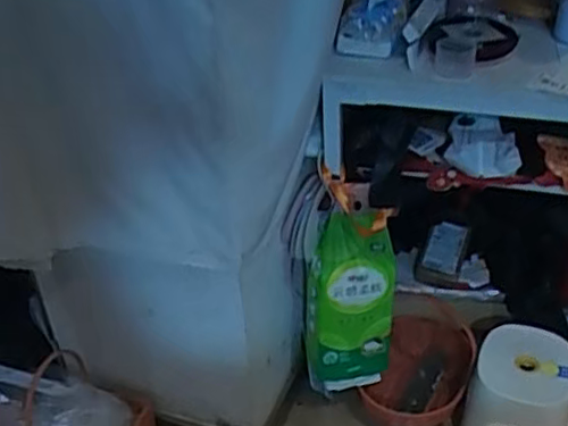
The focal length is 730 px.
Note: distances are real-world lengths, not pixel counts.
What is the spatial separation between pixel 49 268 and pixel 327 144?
1.700 feet

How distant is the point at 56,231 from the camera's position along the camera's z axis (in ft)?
4.021

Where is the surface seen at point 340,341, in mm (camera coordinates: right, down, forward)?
(108, 248, 1399)

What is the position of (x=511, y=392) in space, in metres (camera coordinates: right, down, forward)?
(0.443, 0.349, 1.397)

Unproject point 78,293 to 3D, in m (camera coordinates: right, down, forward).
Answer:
(-0.355, 0.140, 1.275)

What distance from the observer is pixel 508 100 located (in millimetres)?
1148

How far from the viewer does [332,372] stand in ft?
4.569

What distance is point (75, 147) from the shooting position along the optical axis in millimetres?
1102

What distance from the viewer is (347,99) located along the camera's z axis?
3.936ft

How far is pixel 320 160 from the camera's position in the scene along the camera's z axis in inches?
50.73

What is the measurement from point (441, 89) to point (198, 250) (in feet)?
1.545

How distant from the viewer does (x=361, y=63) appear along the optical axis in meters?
1.232

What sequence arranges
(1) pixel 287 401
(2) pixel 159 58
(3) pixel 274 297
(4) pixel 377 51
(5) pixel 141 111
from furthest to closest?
(1) pixel 287 401
(3) pixel 274 297
(4) pixel 377 51
(5) pixel 141 111
(2) pixel 159 58

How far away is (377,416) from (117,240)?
65.2 cm

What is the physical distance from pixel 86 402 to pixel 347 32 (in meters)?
0.805

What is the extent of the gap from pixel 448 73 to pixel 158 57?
497 millimetres

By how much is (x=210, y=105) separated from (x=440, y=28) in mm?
486

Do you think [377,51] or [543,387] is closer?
[377,51]

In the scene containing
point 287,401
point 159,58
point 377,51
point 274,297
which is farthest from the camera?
point 287,401

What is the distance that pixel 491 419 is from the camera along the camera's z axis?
1.398 m

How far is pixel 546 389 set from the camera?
4.476ft

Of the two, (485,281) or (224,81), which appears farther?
(485,281)

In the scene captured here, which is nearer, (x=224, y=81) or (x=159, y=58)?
(x=159, y=58)
